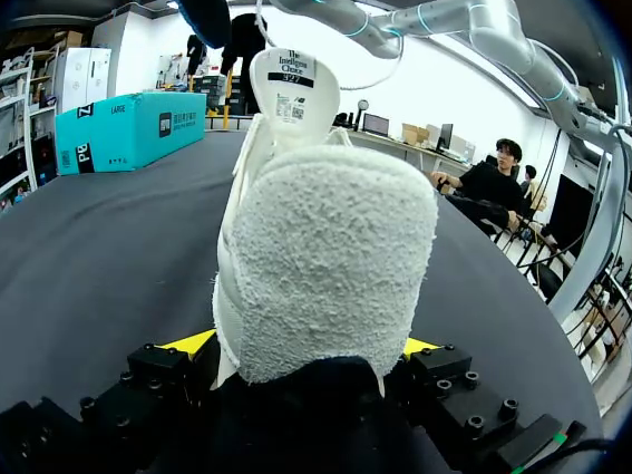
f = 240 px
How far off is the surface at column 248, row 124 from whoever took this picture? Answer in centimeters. The depth of the surface at column 248, row 124 is 282.1 cm.
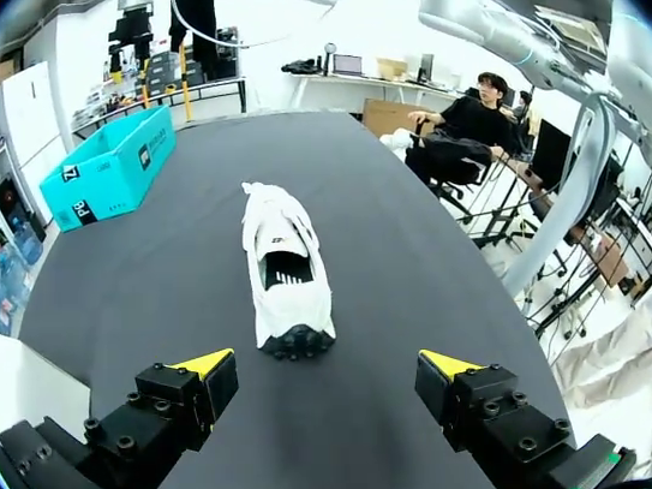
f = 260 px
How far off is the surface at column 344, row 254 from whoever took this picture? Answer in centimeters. The depth of the surface at column 344, row 254 is 39.5 cm.
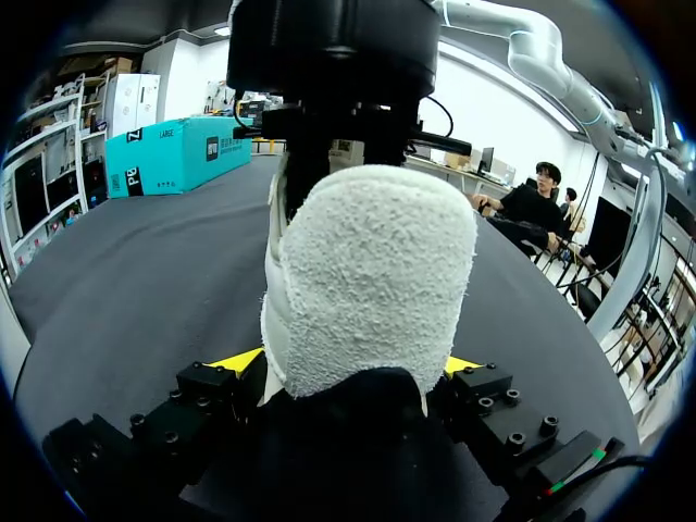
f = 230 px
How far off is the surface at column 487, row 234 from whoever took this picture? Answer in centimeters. The depth of the surface at column 487, row 234 is 40.0 cm.
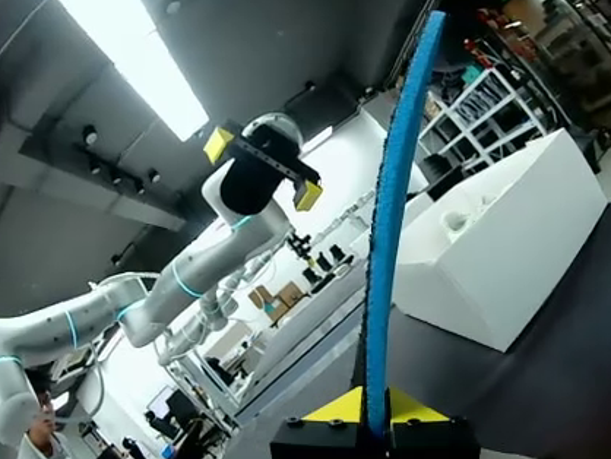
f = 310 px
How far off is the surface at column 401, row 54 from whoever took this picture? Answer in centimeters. The depth of the surface at column 401, row 54 is 407.1 cm.
